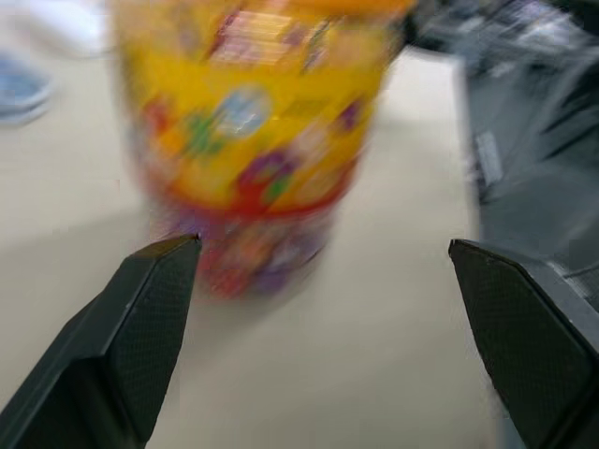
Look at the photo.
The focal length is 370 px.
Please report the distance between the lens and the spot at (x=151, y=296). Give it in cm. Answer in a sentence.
Looking through the camera, the spot at (x=151, y=296) is about 6.8 cm away.
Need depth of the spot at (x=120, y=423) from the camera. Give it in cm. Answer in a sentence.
Measured from the camera, the spot at (x=120, y=423) is 6.2 cm away.
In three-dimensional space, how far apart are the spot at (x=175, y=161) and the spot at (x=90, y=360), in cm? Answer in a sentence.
The Euclidean distance from the spot at (x=175, y=161) to the spot at (x=90, y=360) measures 11.7 cm.
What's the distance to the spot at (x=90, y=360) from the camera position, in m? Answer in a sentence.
The spot at (x=90, y=360) appears at a camera distance of 0.055 m.
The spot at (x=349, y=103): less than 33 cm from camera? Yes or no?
Yes.
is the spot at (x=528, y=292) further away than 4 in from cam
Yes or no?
No.
